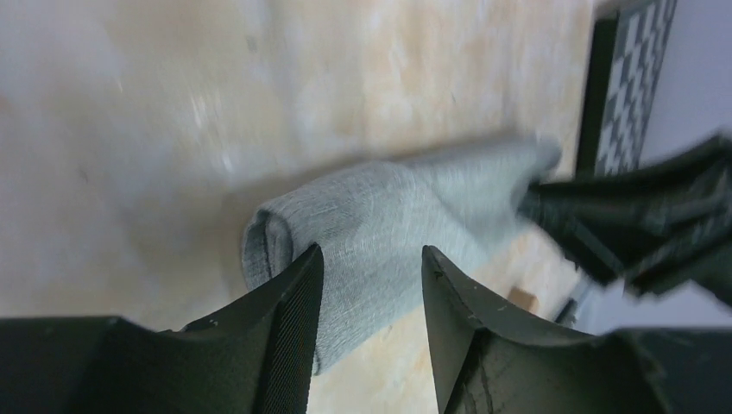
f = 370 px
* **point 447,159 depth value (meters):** 0.215
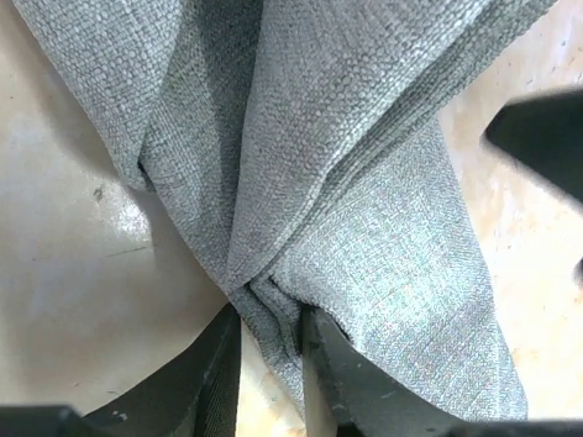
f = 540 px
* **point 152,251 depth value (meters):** 0.132
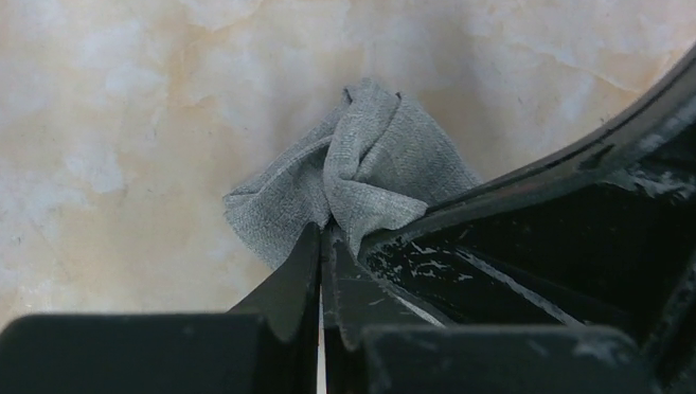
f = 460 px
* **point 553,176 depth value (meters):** 0.113
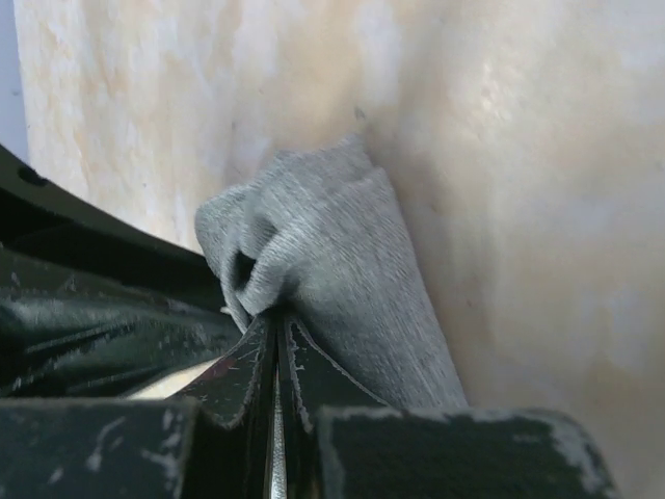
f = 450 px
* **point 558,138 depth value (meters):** 0.088
